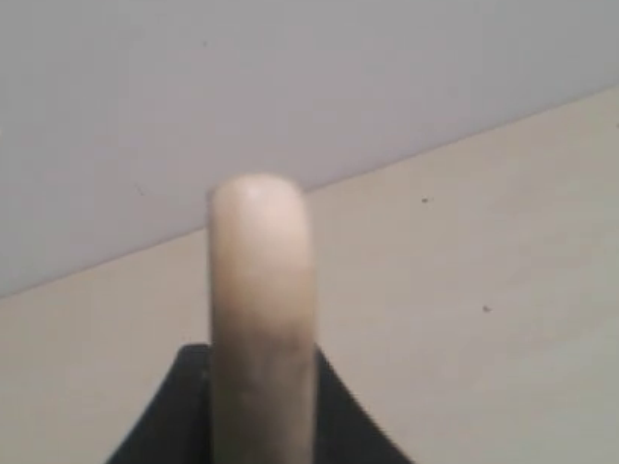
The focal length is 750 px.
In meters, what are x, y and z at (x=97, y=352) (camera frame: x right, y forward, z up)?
(-0.131, 0.458, -0.075)

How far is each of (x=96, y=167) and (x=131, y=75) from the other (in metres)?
0.08

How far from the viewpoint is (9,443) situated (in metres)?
0.41

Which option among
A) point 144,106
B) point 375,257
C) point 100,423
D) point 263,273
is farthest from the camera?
point 144,106

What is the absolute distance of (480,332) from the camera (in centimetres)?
35.1

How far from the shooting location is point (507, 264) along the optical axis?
0.38m

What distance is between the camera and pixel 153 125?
1.639 ft

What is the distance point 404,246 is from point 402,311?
56 mm

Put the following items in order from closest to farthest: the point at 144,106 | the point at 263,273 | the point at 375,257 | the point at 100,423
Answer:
the point at 263,273 → the point at 100,423 → the point at 375,257 → the point at 144,106

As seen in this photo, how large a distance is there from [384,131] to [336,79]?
4.9 cm

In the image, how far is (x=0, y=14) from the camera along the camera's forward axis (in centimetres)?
46.0

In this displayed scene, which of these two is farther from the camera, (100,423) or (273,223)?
(100,423)

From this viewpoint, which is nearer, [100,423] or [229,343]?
[229,343]

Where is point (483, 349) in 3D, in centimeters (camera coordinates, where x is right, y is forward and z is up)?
(7.5, 34.2, -5.1)

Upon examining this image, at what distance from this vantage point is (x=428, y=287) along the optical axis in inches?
15.40

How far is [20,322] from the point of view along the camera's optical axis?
529 millimetres

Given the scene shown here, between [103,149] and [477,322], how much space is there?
0.28 meters

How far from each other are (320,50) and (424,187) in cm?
10.8

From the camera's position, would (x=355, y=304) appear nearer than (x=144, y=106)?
Yes

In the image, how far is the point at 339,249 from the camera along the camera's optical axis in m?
0.45

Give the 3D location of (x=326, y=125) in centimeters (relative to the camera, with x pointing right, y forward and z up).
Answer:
(1.2, 49.9, 7.1)

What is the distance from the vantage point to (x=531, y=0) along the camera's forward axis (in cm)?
45.7

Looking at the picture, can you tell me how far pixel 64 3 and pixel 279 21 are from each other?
13.7cm
